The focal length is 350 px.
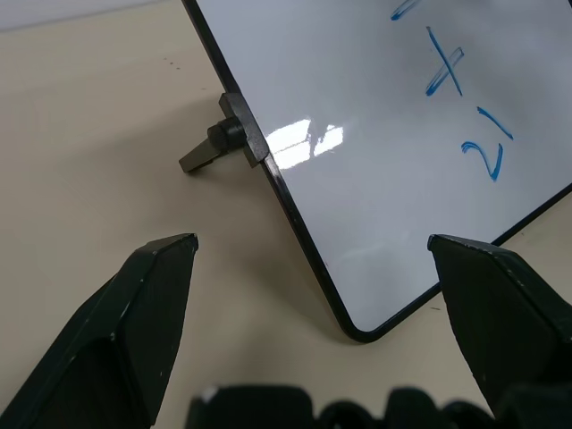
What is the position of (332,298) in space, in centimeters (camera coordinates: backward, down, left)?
(-15.0, 3.5, -2.0)

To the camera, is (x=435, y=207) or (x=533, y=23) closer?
(x=435, y=207)

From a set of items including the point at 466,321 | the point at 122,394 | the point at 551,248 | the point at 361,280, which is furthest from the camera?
the point at 551,248

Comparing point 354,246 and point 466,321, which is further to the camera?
point 354,246

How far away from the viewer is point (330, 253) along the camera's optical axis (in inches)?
5.97

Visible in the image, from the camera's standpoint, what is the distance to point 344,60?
6.61 inches

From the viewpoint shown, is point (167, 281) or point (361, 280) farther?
point (361, 280)

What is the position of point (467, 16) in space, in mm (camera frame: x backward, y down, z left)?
(-204, -118, -107)

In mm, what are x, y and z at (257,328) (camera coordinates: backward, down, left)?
(-165, 53, 13)

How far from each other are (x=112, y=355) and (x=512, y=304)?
0.075 meters

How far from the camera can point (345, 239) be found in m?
0.156

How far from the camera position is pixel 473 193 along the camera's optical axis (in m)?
0.187

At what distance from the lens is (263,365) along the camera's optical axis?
154mm

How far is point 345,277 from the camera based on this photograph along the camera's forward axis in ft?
0.501

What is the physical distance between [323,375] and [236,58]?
0.142m

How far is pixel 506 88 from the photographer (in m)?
0.208

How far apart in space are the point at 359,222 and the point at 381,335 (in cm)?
5.1

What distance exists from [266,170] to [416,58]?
0.108 meters

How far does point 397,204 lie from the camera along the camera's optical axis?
0.551 feet

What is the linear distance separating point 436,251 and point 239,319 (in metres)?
0.099

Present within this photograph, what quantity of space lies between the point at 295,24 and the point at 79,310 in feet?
0.491

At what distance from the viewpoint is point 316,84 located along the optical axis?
16.1 centimetres

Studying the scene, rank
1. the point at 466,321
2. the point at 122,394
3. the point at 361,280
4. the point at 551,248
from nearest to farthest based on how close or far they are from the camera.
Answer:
the point at 122,394, the point at 466,321, the point at 361,280, the point at 551,248
